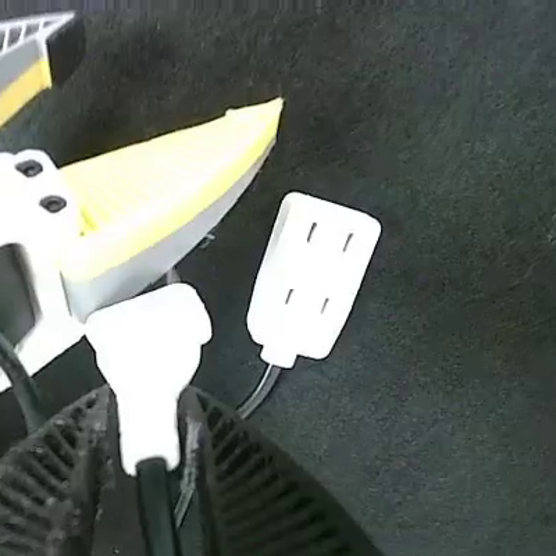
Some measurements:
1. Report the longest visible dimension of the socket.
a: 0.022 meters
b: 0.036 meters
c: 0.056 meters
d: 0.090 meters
c
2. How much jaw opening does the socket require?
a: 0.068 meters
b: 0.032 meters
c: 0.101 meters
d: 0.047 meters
b
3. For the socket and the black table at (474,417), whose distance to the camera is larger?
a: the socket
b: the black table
b
